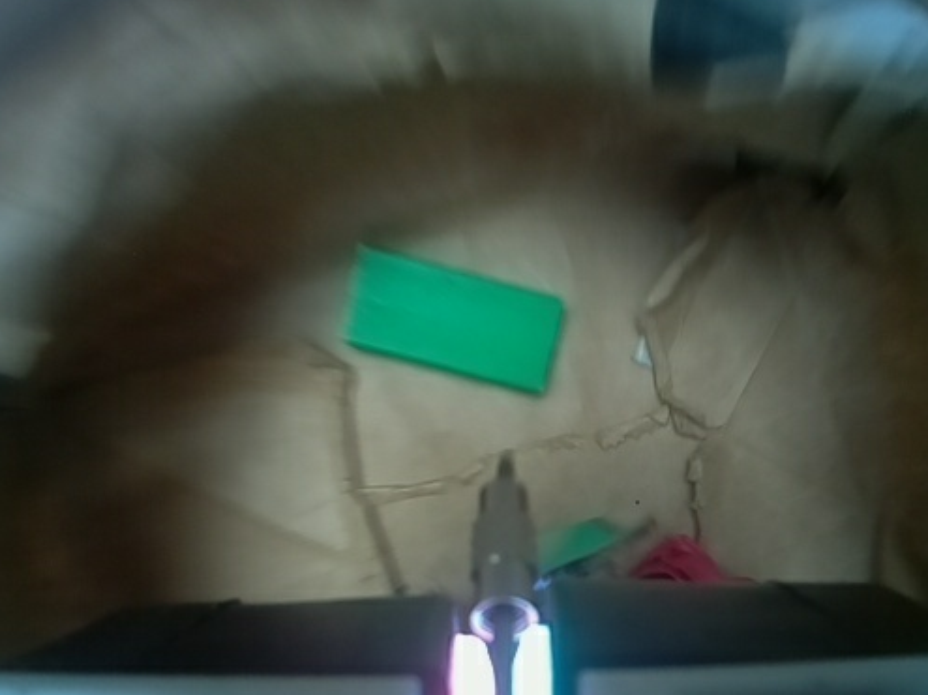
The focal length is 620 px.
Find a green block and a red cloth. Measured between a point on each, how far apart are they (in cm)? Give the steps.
Green block: at (419, 311), depth ≈ 18.1 cm
Red cloth: at (677, 561), depth ≈ 18.4 cm
Difference across the image ≈ 10.7 cm
Depth difference = 18.4 − 18.1 = 0.3 cm
Distance = √(difference across the image² + depth difference²) = √(10.7² + 0.3²) = 10.7 cm
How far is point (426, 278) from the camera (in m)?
0.179
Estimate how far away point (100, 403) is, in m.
0.186
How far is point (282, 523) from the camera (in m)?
0.191
